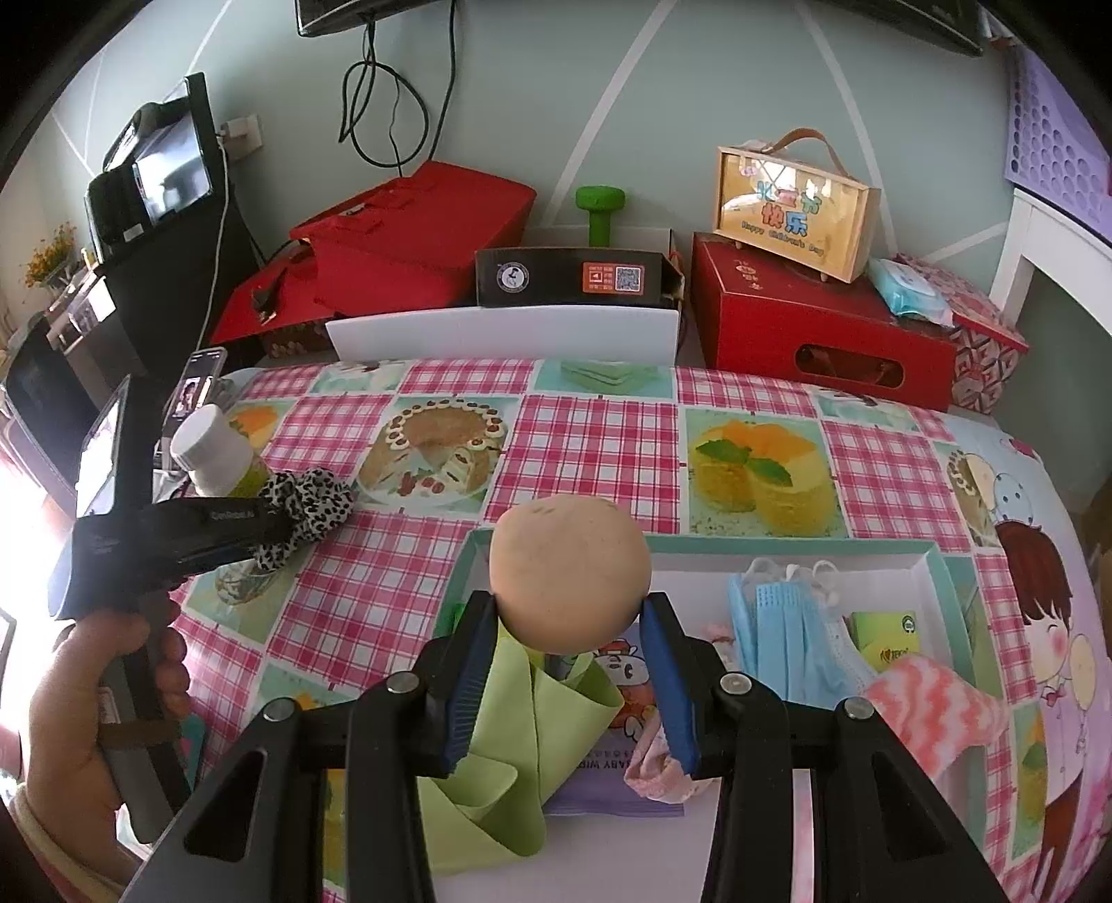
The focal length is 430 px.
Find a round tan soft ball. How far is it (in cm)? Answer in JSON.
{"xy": [570, 574], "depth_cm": 11.3}
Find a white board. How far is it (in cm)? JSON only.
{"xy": [504, 334], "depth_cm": 40.2}
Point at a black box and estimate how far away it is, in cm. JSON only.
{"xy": [570, 278], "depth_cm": 36.5}
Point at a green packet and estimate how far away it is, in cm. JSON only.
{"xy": [887, 636], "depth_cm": 16.4}
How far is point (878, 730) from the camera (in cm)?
5.5
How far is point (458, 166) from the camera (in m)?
0.50
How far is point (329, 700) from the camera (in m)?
0.19
